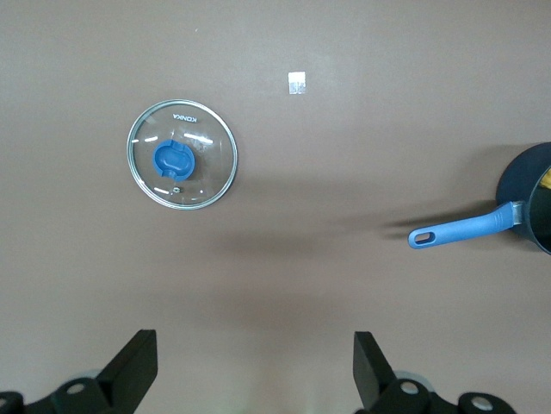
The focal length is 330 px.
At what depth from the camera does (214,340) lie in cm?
62.3

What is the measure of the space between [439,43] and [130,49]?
0.450 metres

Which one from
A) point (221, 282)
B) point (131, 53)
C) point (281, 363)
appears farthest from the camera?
point (281, 363)

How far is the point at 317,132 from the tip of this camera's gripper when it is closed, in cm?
40.2

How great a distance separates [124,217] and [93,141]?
130mm

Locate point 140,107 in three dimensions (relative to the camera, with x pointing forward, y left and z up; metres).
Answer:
(0.508, 0.210, 0.158)

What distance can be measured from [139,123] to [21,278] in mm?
363

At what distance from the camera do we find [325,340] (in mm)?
619

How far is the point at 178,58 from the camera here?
0.488 metres

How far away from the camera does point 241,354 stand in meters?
0.631

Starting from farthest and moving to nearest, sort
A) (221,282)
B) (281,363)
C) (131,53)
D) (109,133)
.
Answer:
(281,363) > (221,282) > (109,133) > (131,53)

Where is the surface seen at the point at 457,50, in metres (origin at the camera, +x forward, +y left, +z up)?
(0.481, -0.261, 0.233)

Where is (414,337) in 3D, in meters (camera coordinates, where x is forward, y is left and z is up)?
(0.614, -0.252, -0.235)

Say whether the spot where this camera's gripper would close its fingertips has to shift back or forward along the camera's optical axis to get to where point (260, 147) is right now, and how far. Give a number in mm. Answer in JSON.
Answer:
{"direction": "forward", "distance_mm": 359}

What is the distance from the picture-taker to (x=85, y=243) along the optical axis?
1.878 feet

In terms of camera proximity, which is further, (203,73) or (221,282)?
(221,282)

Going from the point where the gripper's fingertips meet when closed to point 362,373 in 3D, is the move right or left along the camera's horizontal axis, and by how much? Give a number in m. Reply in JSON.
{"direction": "right", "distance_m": 0.044}

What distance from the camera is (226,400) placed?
2.174 ft

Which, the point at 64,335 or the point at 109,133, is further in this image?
the point at 64,335

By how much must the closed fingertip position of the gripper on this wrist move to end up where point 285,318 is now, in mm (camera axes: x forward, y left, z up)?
(443, -23, -134)

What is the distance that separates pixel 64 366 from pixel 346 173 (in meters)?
0.649

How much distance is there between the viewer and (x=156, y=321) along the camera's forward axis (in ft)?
2.012

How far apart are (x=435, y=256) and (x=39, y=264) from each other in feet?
2.271

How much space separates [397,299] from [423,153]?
0.851 feet

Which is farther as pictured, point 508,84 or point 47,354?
point 47,354

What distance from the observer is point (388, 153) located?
0.523 meters

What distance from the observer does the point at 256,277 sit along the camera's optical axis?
58.6 cm
